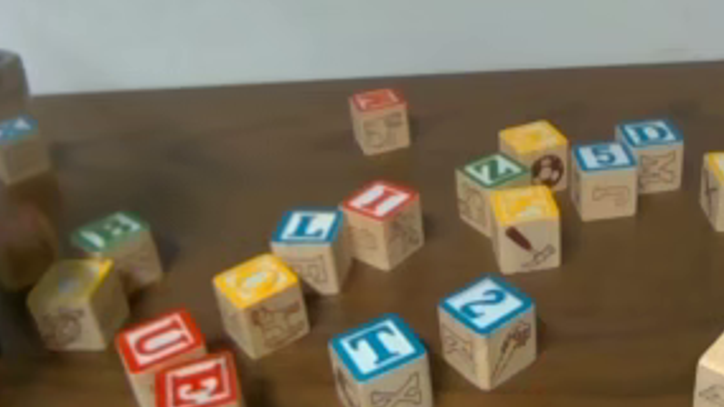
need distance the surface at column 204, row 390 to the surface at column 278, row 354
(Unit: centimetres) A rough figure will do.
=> I'd say 6 centimetres.
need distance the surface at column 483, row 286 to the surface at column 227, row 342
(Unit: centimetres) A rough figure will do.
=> I'd say 12 centimetres.
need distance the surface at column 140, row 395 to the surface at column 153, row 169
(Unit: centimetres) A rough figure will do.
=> I'd say 23 centimetres.
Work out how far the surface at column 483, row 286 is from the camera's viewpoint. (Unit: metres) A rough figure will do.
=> I'd say 0.35 metres.
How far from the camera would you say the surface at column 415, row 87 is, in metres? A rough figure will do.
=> 0.61 metres from the camera.
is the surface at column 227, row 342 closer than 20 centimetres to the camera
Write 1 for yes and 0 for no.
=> 0
